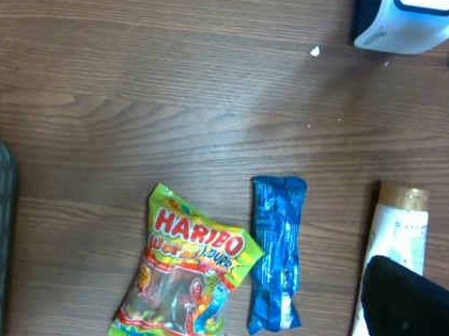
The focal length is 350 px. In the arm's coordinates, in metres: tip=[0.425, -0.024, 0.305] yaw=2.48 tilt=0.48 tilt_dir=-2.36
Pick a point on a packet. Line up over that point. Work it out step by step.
Packet: at (200, 256)
Where the gripper would land: (155, 186)
Offset right in the image: about 0.049 m
Offset up in the image: about -0.073 m
Image right, in the arm's axes = (cos(yaw), sin(yaw)) = (cos(2.48), sin(2.48)) = (-0.789, 0.614)
Image up, in the arm's axes = (-sin(yaw), cos(yaw)) = (-0.614, -0.789)
Move = offset right * image right + offset up * image up = 0.049 * (-0.789, 0.614) + (-0.073) * (-0.614, -0.789) = (0.006, 0.088) m
Goal = tip + move = (0.425, -0.024) + (0.006, 0.088) = (0.431, 0.064) m
Distance to move = sqrt(0.006^2 + 0.088^2) = 0.088 m
Lined up to begin with (within 0.02 m)? 0.088 >= 0.02, so no
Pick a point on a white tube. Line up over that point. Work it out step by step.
White tube: at (400, 220)
Where the gripper would land: (155, 186)
Offset right in the image: about 0.267 m
Offset up in the image: about -0.033 m
Image right, in the arm's axes = (cos(yaw), sin(yaw)) = (cos(2.48), sin(2.48)) = (-0.789, 0.614)
Image up, in the arm's axes = (-sin(yaw), cos(yaw)) = (-0.614, -0.789)
Move = offset right * image right + offset up * image up = 0.267 * (-0.789, 0.614) + (-0.033) * (-0.614, -0.789) = (-0.190, 0.190) m
Goal = tip + move = (0.425, -0.024) + (-0.190, 0.190) = (0.235, 0.166) m
Distance to move = sqrt((-0.190)^2 + 0.190^2) = 0.269 m
Lined up to begin with (within 0.02 m)? 0.269 >= 0.02, so no
